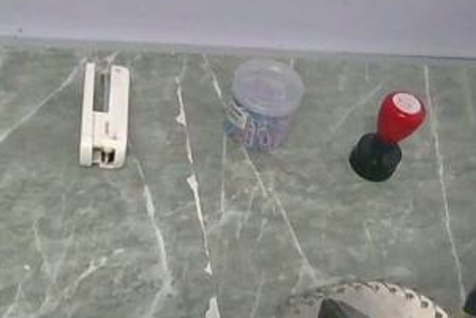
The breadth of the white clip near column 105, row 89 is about 3.6 cm.
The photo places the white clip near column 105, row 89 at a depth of 52.5 cm.
